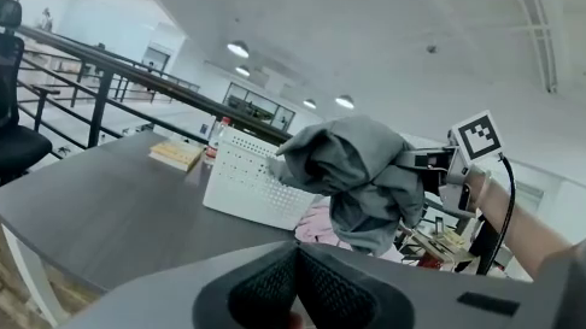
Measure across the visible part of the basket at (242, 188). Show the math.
True span ≈ 31.1 cm
Opposite edges: (214, 165), (314, 197)
Span in pixels = sqrt((314 - 214)^2 + (197 - 165)^2) = 105 px
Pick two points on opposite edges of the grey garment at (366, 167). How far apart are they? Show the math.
True span ≈ 17.9 cm
Opposite edges: (330, 204), (398, 135)
Span in pixels = sqrt((398 - 330)^2 + (204 - 135)^2) = 97 px
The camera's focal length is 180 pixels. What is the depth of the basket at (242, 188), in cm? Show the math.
Distance from the camera = focal length * true span / span in pixels = 180 * 31.1 / 105 = 53.3 cm
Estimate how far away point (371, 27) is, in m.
3.055
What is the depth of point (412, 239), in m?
1.244
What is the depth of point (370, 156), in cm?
26.7
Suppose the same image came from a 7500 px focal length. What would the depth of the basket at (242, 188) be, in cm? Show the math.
Distance from the camera = focal length * true span / span in pixels = 7500 * 31.1 / 105 = 2221.4 cm
